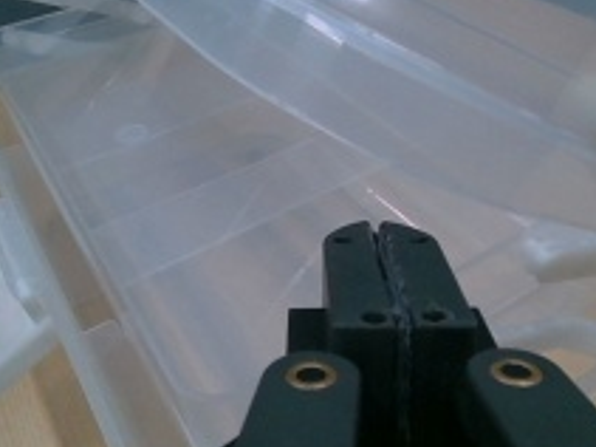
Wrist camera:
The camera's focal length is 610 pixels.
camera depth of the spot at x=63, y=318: 20 cm.
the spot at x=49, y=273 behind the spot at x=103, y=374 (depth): 3 cm.
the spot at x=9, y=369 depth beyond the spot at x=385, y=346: 13 cm.
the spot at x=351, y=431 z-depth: 6 cm.
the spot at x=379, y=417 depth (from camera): 8 cm.
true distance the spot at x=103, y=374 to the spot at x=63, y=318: 3 cm.
